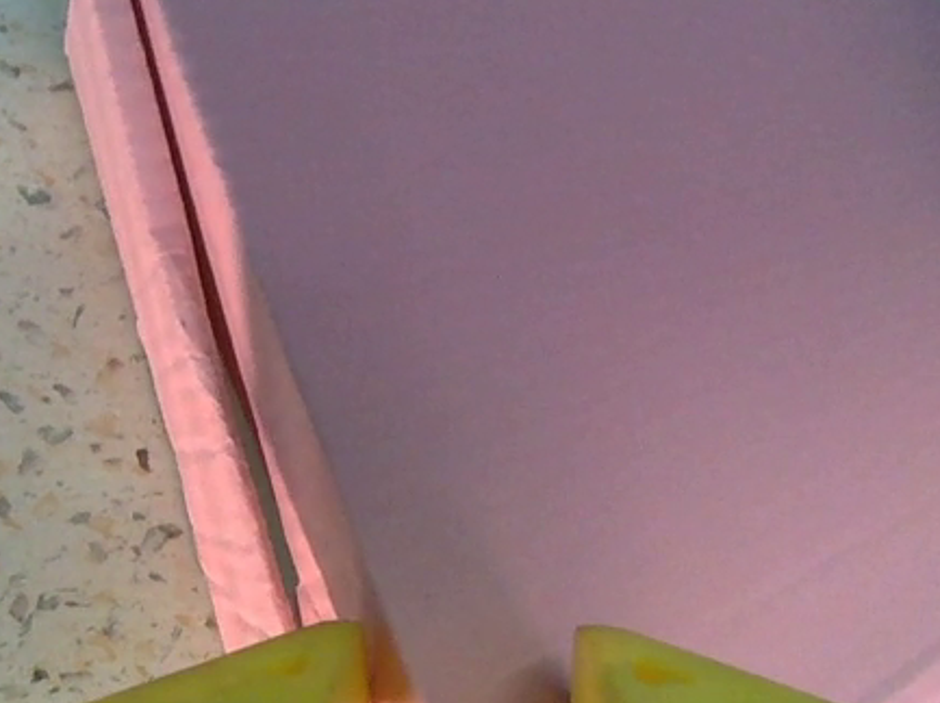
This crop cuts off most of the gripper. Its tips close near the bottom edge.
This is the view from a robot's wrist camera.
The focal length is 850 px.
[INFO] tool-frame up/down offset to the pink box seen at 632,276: up by 29 millimeters
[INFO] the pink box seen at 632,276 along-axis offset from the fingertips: 46 millimeters
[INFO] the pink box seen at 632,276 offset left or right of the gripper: right by 23 millimeters
